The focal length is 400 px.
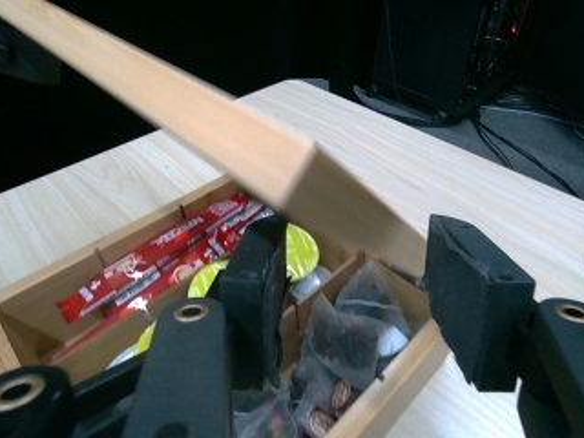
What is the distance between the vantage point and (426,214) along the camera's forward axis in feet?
1.38

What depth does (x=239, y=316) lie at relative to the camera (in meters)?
0.07

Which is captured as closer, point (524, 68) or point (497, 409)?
point (497, 409)

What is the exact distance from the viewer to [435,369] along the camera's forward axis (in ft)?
0.93

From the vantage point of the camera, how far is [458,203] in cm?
43.3

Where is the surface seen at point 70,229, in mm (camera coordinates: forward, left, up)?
(429, 229, -10)

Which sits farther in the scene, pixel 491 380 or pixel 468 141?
pixel 468 141

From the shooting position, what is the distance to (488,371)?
0.231ft

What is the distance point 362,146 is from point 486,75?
164.6 cm

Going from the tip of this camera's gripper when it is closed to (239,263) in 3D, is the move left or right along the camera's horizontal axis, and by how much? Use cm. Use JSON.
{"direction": "left", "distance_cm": 2.7}

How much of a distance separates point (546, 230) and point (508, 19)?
5.827 ft

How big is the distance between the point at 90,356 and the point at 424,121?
1.76 metres

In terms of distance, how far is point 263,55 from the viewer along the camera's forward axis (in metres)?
1.40

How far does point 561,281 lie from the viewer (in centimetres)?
34.6

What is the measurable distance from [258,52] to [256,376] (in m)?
1.43

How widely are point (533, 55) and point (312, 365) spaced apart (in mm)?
2040

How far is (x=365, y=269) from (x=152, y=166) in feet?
1.13

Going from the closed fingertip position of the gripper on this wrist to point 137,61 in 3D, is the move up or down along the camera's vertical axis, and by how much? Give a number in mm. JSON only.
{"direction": "up", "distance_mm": 54}

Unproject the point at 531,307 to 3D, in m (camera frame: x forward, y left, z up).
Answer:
(0.066, -0.042, -0.015)

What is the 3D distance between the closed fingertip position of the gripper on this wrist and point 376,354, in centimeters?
14.9

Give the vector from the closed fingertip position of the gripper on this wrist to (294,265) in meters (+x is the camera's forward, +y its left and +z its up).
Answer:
(0.172, 0.015, -0.027)

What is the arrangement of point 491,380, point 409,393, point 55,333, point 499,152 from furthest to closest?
point 499,152 → point 55,333 → point 409,393 → point 491,380

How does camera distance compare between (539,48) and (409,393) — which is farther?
(539,48)

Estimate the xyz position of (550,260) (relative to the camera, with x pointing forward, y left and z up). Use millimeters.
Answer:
(366, -251, -40)

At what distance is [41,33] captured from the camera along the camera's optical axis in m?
0.16

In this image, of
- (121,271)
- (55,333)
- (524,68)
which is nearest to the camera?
(121,271)

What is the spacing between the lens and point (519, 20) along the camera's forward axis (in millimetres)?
1764
